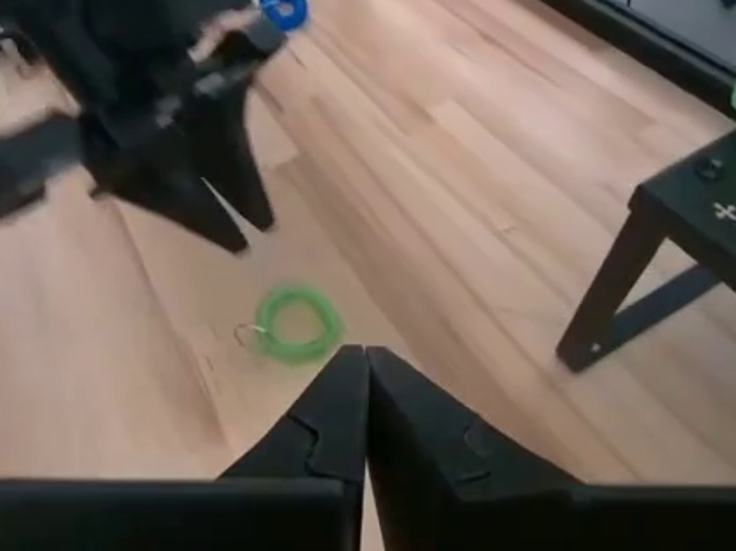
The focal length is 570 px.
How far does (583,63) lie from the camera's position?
0.439 meters

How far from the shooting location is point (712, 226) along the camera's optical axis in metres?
0.185

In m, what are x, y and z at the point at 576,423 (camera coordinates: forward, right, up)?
(0.290, 0.103, -0.074)

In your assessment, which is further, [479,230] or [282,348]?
[479,230]

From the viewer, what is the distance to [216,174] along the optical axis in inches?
11.66

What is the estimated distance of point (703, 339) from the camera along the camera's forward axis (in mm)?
311

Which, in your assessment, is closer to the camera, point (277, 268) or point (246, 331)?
point (246, 331)

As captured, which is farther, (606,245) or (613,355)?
(606,245)

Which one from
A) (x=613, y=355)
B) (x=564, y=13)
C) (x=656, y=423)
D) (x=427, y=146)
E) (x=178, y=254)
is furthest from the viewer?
(x=564, y=13)

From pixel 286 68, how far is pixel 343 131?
95 millimetres

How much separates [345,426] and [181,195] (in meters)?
0.220

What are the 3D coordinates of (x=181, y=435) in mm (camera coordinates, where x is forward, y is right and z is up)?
(297, -101, -86)

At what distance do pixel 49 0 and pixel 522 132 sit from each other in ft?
0.988

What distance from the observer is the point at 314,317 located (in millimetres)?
332

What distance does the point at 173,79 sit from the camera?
0.262 metres

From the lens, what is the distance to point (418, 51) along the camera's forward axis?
46.3 cm

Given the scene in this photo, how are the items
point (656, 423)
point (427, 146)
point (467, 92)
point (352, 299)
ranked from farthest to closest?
point (467, 92) > point (427, 146) > point (352, 299) > point (656, 423)

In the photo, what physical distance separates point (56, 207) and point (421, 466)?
408 mm

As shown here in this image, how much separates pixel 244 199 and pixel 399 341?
11.6cm

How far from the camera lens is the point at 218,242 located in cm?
28.3

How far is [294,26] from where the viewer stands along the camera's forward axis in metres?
0.494

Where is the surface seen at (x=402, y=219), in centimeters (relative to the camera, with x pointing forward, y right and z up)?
(36.8, 2.2, 3.6)

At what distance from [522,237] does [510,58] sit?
175 millimetres
